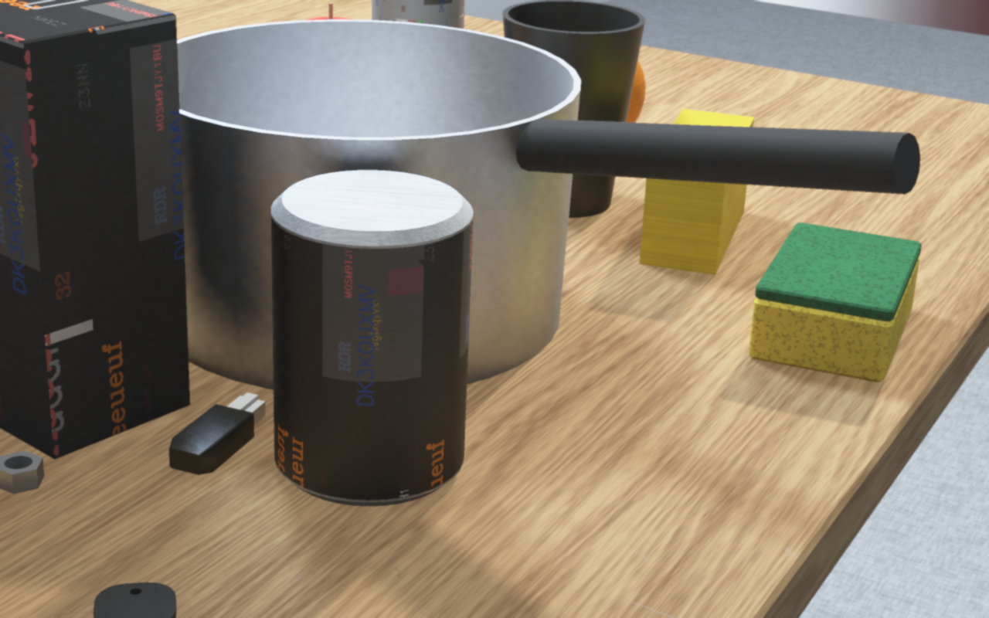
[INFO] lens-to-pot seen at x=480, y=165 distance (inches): 26.6
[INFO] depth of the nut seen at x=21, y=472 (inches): 24.1
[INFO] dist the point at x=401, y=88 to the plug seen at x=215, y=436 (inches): 10.6
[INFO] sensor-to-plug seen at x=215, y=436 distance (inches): 25.1
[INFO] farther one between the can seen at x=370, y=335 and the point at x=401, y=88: point at x=401, y=88
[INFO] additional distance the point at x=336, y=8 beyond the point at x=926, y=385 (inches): 24.3
